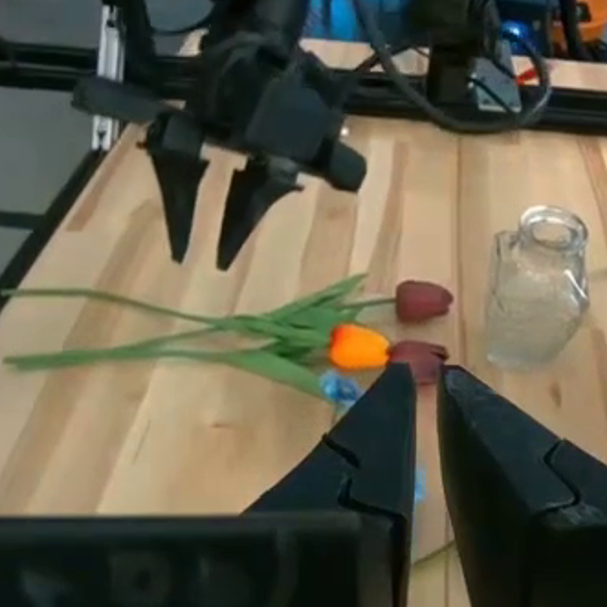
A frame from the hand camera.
From the wrist camera view, how far is the tulip stems at (132, 353) from the fingertips, in mm? Digits only. 402
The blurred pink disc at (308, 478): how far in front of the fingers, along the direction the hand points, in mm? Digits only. not visible
